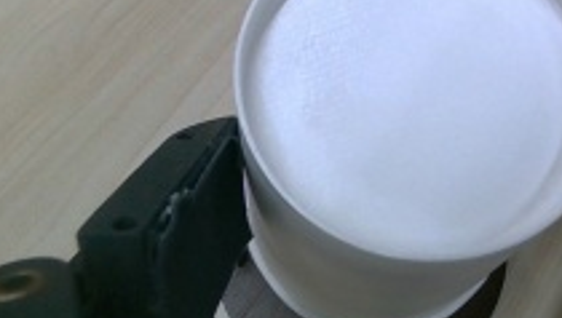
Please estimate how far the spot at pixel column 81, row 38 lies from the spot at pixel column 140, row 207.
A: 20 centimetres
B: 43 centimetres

A: 20 centimetres

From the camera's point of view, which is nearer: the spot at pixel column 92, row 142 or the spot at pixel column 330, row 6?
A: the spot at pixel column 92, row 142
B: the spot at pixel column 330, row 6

B: the spot at pixel column 330, row 6

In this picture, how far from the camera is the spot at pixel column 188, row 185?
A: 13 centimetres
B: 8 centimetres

B: 8 centimetres

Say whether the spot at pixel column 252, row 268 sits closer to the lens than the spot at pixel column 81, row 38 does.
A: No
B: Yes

B: Yes

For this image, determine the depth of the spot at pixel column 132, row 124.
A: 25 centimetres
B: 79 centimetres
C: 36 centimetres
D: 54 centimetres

A: 25 centimetres

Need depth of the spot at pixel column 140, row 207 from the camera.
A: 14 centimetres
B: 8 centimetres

B: 8 centimetres

